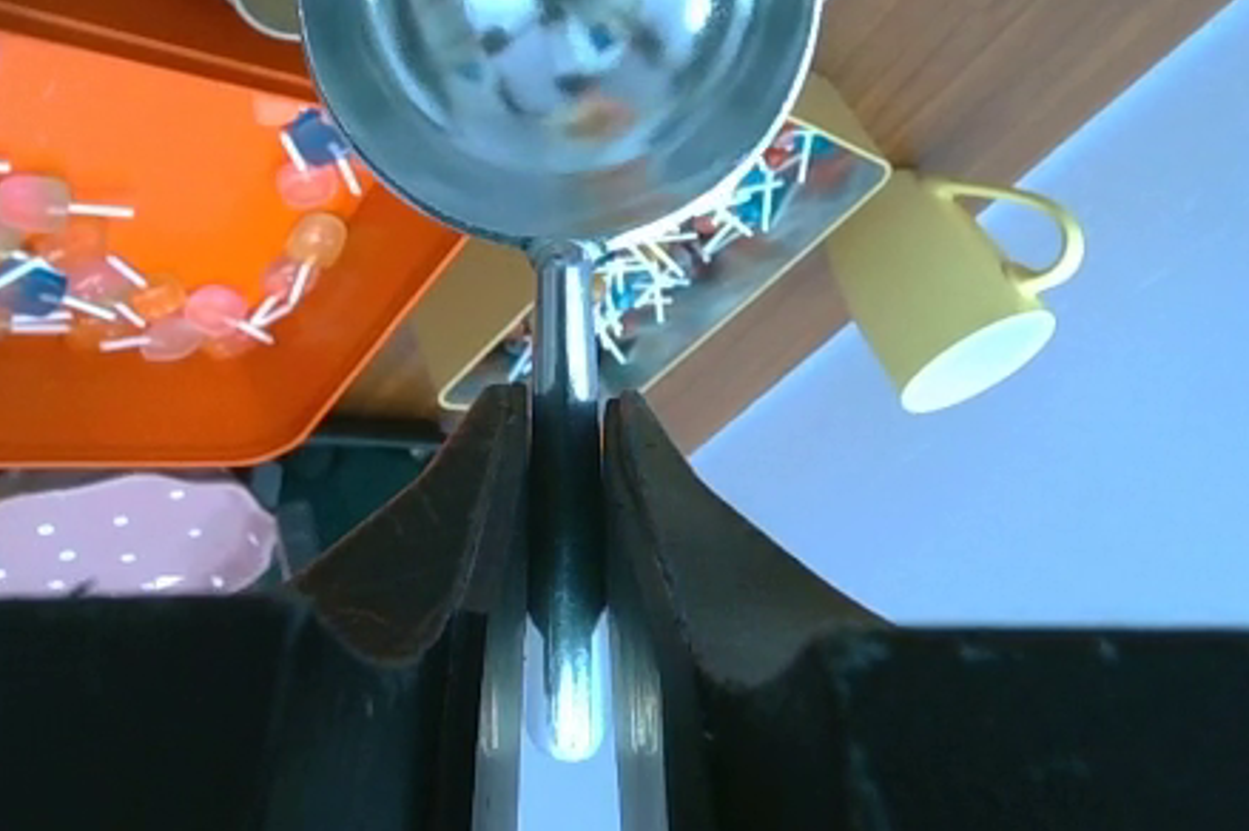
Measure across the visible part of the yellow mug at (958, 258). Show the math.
True size ≈ 11.0 cm
Edges: (910, 171), (1020, 367)
Size in pixels = √((1020 - 910)² + (367 - 171)²) = 225 px
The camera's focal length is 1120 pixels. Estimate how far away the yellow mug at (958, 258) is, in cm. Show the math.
Distance = focal length × true size / size in pixels = 1120 × 11.0 / 225 = 54.8 cm
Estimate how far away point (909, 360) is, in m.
0.524
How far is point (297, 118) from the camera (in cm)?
37.4
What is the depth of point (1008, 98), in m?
0.558
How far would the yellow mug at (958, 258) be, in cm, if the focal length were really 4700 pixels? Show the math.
Distance = focal length × true size / size in pixels = 4700 × 11.0 / 225 = 229.8 cm
